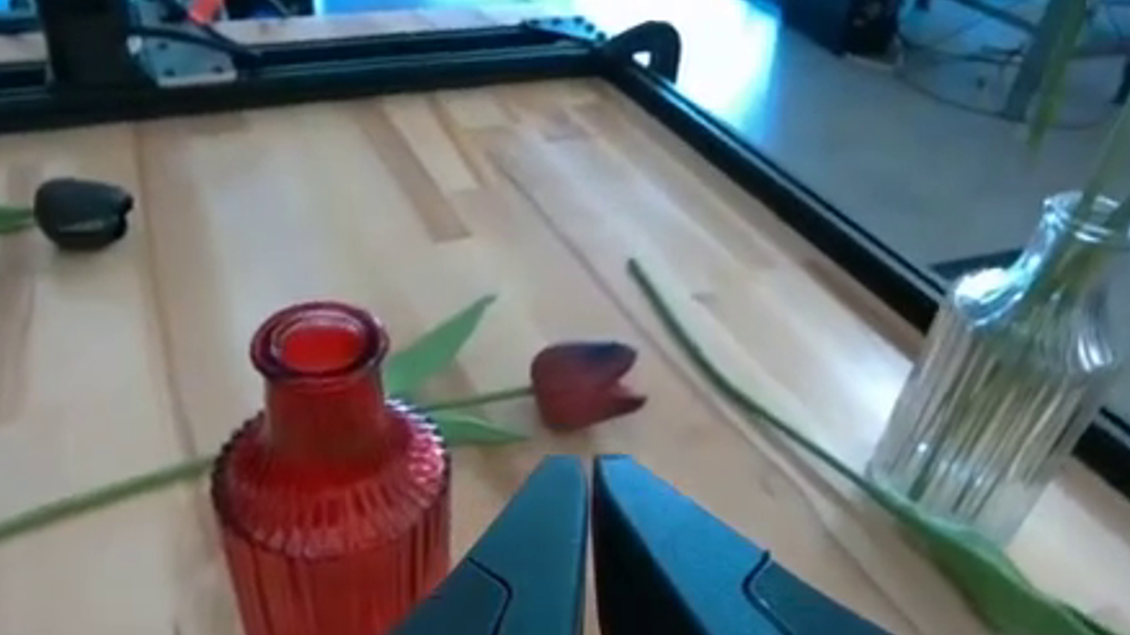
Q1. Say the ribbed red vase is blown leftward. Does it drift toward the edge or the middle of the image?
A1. The edge.

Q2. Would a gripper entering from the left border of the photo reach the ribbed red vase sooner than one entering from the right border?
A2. Yes.

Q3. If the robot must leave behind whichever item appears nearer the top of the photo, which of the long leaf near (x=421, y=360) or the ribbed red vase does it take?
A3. The ribbed red vase.

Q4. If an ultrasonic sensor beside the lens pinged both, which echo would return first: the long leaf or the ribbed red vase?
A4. The ribbed red vase.

